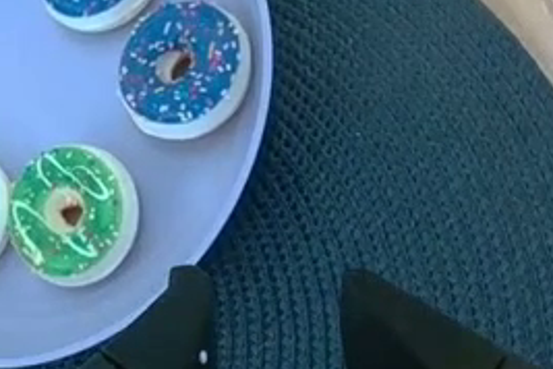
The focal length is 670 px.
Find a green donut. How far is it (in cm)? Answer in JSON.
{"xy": [73, 193], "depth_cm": 23.4}
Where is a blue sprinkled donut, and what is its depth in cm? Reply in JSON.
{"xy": [187, 46], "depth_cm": 22.9}
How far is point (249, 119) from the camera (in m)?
0.215
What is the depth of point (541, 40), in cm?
21.4
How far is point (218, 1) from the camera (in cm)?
23.9
